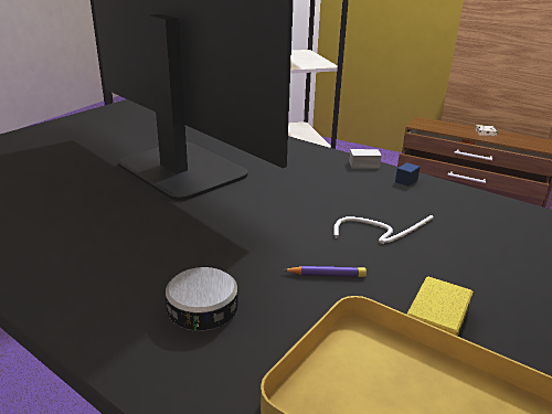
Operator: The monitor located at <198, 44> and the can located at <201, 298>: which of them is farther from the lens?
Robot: The monitor.
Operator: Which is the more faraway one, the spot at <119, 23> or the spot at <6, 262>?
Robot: The spot at <119, 23>.
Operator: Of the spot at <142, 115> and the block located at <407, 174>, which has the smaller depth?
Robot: The block located at <407, 174>.
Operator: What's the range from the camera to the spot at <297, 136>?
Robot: 202.8 cm.
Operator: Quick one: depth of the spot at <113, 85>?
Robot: 106.6 cm.
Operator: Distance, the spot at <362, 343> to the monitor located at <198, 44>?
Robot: 52.2 cm.
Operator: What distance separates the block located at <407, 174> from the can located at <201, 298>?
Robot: 49.9 cm.
